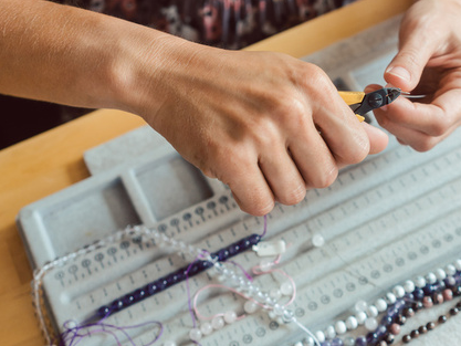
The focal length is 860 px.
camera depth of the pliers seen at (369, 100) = 48.5cm
